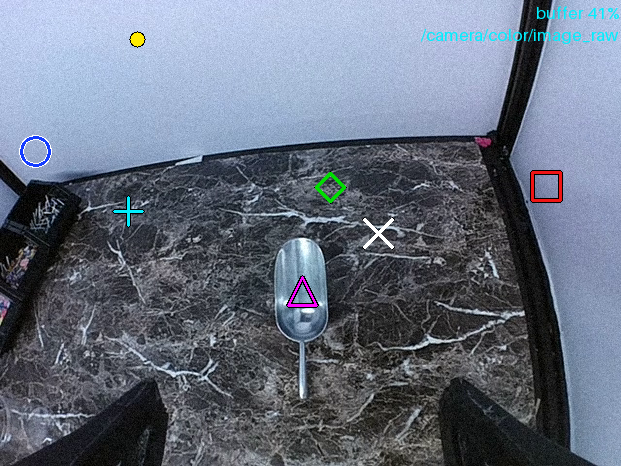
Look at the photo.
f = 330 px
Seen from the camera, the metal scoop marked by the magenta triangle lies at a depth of 355 millimeters.
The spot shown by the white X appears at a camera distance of 434 millimeters.
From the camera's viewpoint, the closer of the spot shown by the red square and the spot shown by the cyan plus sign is the spot shown by the red square.
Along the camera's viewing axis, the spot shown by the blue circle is 622 millimeters out.
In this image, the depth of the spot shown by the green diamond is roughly 493 millimeters.
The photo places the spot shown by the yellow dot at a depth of 410 millimeters.
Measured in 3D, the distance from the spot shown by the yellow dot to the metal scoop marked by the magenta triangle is 446 millimeters.
